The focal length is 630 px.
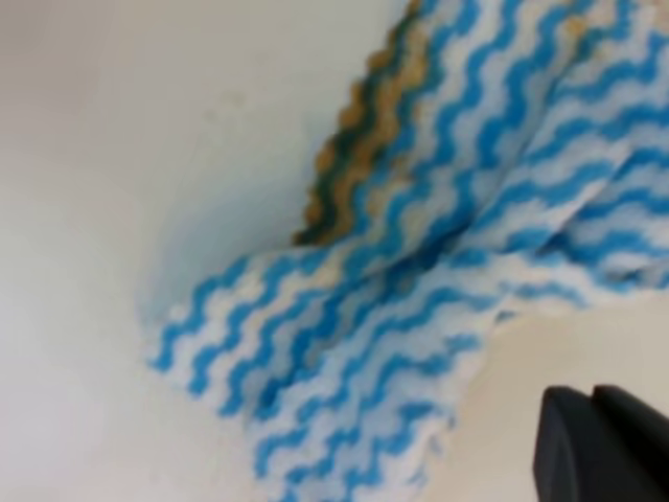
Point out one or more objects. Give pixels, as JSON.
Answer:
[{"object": "tan-brown band", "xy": [362, 156]}]

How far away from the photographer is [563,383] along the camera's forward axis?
23.7cm

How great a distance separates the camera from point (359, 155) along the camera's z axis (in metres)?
0.227

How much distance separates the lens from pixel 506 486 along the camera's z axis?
0.246 m

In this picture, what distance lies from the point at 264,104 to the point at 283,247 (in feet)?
0.171

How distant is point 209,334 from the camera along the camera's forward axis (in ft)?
0.752

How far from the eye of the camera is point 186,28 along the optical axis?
227 mm

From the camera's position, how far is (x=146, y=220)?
0.241 m

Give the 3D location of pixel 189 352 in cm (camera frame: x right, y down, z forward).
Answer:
(-4.8, 3.0, 23.1)

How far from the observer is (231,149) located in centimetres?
23.3

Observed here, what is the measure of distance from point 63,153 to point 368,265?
0.122 metres

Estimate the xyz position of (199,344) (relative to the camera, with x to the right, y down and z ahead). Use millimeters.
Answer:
(-45, 27, 230)

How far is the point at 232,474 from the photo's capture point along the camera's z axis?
0.841 feet

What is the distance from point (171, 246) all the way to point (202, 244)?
0.012 meters
